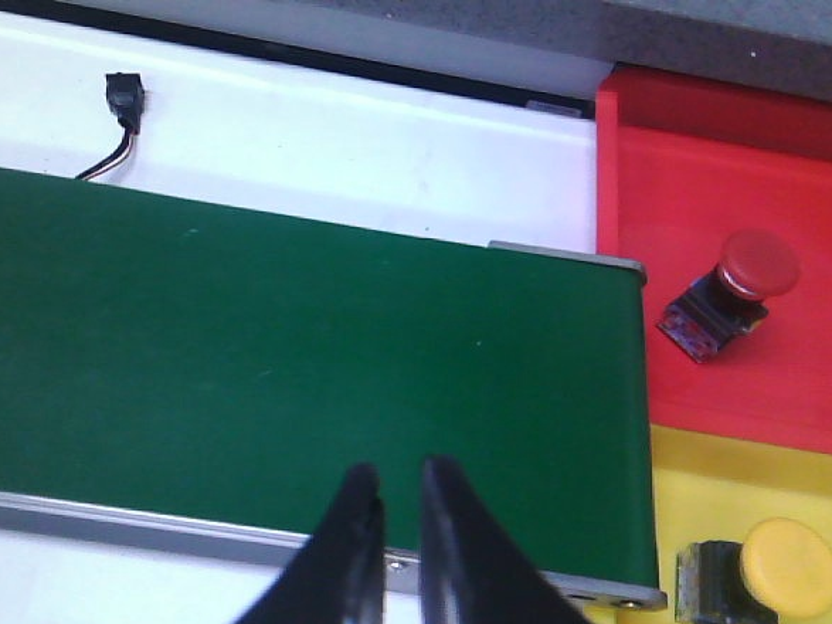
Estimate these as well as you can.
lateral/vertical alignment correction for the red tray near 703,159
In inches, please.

8 right / 0 up

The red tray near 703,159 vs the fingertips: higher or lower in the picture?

higher

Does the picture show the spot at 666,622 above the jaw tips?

no

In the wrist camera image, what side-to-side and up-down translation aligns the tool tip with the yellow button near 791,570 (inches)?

6 right / 4 down

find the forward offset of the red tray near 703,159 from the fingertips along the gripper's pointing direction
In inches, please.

15

